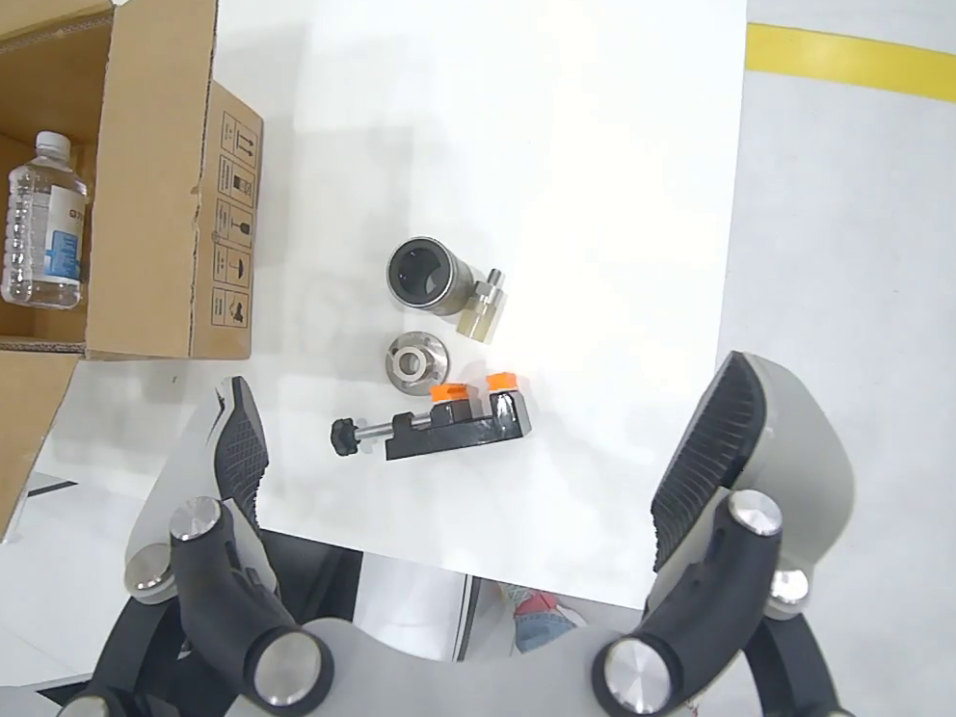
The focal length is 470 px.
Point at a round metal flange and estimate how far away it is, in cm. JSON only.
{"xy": [416, 361], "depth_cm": 39.9}
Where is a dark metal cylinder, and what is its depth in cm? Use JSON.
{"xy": [427, 278], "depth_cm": 35.4}
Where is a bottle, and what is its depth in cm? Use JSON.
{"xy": [43, 225], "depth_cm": 45.7}
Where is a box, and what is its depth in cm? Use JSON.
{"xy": [148, 134], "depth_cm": 26.5}
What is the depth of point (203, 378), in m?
0.457
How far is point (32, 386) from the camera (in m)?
0.294
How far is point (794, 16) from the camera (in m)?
0.901
